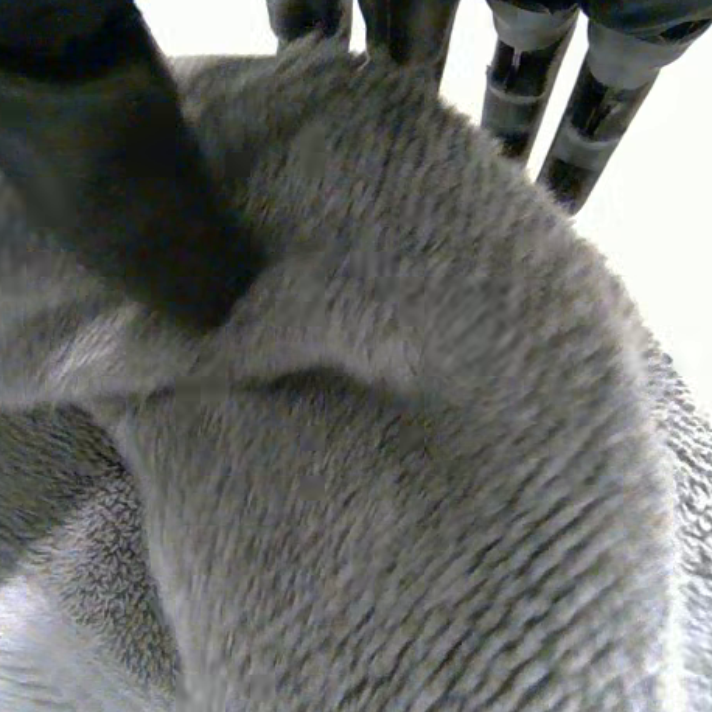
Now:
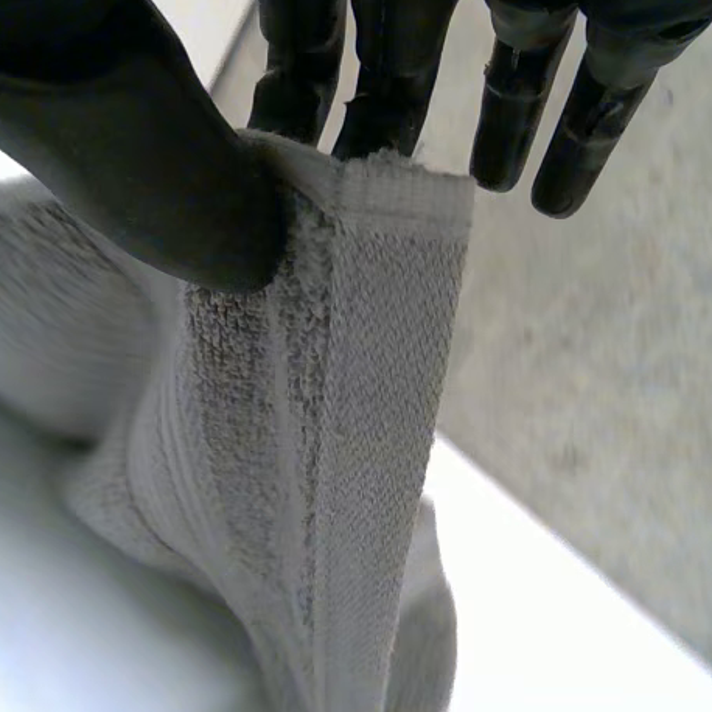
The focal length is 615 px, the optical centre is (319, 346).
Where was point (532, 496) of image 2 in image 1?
out of view
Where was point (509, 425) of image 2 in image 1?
out of view
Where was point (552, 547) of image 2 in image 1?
out of view
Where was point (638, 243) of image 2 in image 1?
out of view
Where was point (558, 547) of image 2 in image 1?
out of view
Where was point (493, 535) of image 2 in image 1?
out of view
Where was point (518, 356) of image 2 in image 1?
out of view
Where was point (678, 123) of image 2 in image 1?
out of view
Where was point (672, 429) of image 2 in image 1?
out of view
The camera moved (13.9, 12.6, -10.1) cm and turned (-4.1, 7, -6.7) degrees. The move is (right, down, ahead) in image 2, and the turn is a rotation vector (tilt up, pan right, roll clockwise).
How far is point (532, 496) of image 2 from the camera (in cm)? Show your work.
Same point in image 1: out of view, so can't triangulate
Depth ≈ 65.0 cm
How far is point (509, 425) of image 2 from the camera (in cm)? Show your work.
Same point in image 1: out of view, so can't triangulate
Depth ≈ 67.2 cm
